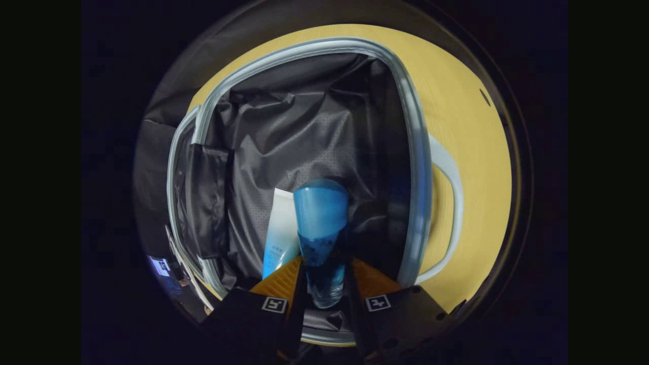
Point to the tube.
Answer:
[278, 230]

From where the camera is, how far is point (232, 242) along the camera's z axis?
0.191 meters

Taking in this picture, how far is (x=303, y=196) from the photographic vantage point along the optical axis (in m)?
0.108

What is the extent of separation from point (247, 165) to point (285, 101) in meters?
0.107

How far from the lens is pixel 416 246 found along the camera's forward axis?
3.23 inches

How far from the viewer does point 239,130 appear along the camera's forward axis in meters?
0.197

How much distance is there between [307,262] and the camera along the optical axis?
0.379 feet

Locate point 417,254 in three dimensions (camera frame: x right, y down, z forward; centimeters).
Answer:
(5.8, 4.9, 8.1)

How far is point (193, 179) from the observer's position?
15.3cm

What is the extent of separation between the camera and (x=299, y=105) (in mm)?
172

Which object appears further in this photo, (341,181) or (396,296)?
(341,181)

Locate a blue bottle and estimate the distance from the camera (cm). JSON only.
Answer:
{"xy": [320, 220], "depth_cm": 10.8}

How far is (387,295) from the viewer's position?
0.064m

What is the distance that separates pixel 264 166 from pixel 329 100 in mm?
118

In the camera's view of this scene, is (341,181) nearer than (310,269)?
No

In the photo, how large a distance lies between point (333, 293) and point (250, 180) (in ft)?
0.574

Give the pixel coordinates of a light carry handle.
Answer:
(458, 204)

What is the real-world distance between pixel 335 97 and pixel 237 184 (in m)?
0.176

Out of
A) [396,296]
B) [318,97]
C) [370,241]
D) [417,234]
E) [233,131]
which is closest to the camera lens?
[396,296]

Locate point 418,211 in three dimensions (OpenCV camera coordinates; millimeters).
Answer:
(55, 17, 83)
